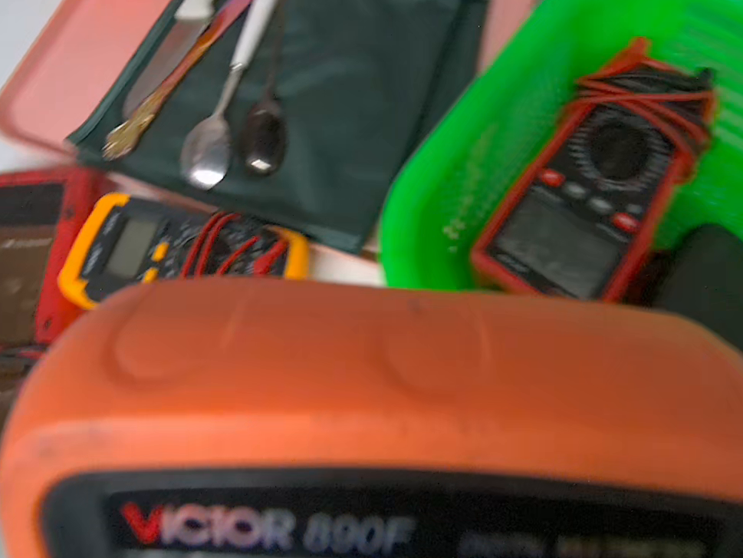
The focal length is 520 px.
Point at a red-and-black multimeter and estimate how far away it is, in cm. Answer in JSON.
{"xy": [569, 231], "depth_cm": 28.7}
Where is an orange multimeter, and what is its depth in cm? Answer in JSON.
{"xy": [359, 430], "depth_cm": 4.6}
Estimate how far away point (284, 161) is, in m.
0.376
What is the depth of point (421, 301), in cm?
5.7
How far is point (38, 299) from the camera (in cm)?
31.9
